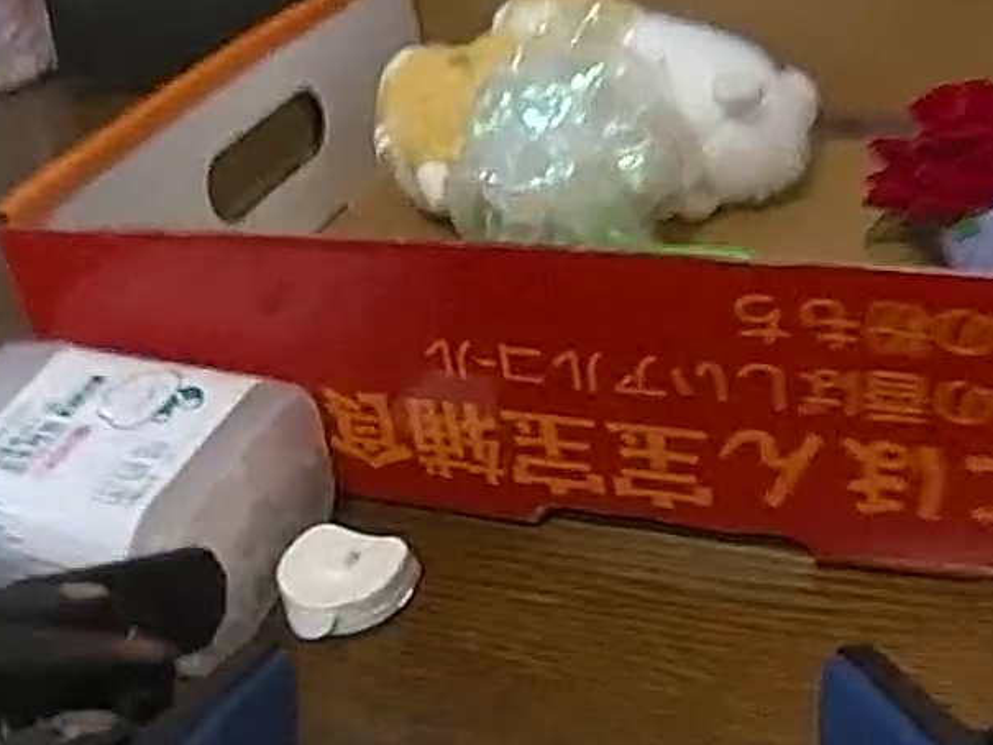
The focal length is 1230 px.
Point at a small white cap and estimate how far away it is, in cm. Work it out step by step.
Pixel: (347, 581)
Opposite edges: (276, 582), (419, 582)
Size in pixels = 419 − 276 = 143 px
Real size ≈ 3.0 cm
Depth = focal length × real size ÷ size in pixels = 1230 × 3.0 ÷ 143 = 25.8 cm
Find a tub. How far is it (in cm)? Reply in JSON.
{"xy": [97, 450], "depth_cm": 23.5}
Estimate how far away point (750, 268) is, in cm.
20.7
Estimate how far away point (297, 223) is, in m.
0.392
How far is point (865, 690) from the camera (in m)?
0.123
